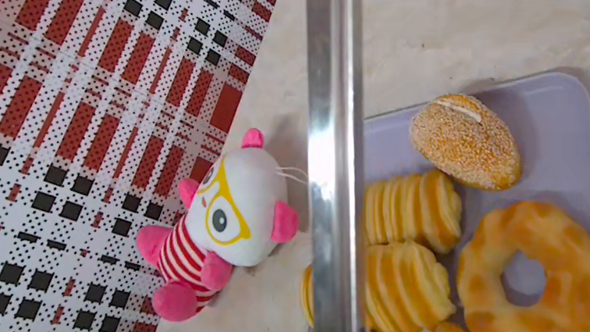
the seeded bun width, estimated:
6 cm.
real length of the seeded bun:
9 cm.
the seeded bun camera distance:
41 cm.
